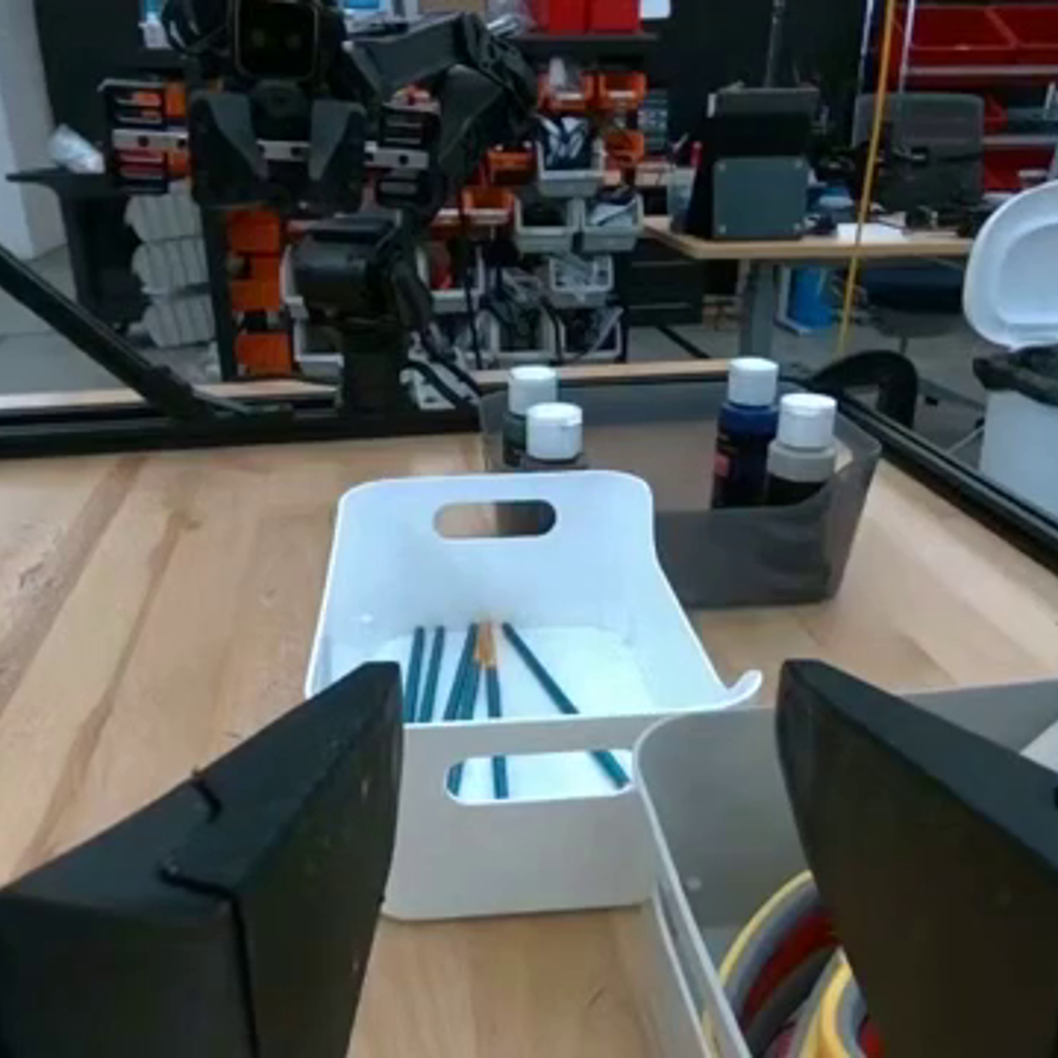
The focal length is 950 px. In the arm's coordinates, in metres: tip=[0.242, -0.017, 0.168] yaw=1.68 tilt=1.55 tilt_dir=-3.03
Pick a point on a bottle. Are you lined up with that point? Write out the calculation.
Bottle: pixel (800, 456)
Spot straight below the gripper: below the picture
Gap right in the picture: about 0.137 m
Gap up in the picture: about 0.357 m
Picture right, in the arm's axes = (cos(yaw), sin(yaw)) = (cos(1.68), sin(1.68)) = (-0.109, 0.994)
Picture up, in the arm's axes = (-sin(yaw), cos(yaw)) = (-0.994, -0.109)
Move = gap right * picture right + gap up * picture up = 0.137 * (-0.109, 0.994) + 0.357 * (-0.994, -0.109) = (-0.370, 0.097) m
Target = tip + move = (0.242, -0.017) + (-0.370, 0.097) = (-0.128, 0.080) m
Distance to move = sqrt((-0.370)^2 + 0.097^2) = 0.383 m
Lined up (within 0.02 m)? 0.383 >= 0.02, so no
